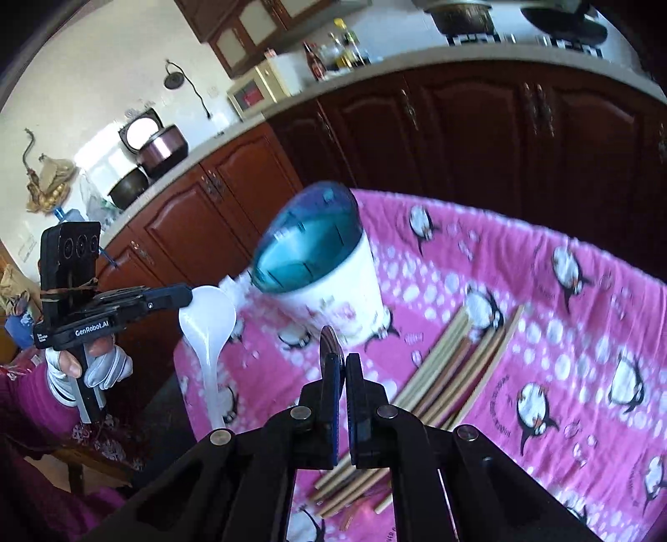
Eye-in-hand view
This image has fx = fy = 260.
camera depth of the white ceramic spoon at pixel x=207, y=321 - 21.3 centimeters
deeper of the spot at pixel x=234, y=275 and the spot at pixel x=484, y=262 - the spot at pixel x=234, y=275
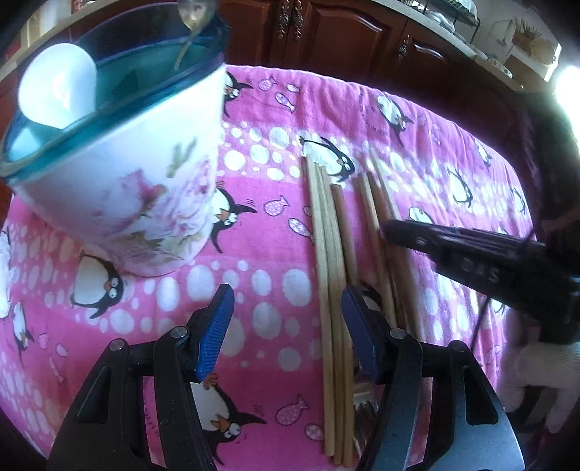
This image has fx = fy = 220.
camera depth of the white flowered pot at pixel x=127, y=188 - 5.6 centimeters
deeper of the spot at pixel x=427, y=110 and the pink penguin cloth at pixel x=253, y=253 - the spot at pixel x=427, y=110
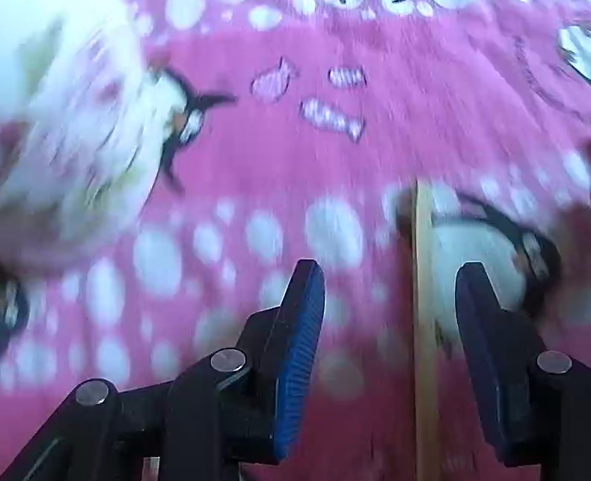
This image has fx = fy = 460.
camera depth of the pink penguin cloth at pixel x=393, y=51 - 16.9 centimeters
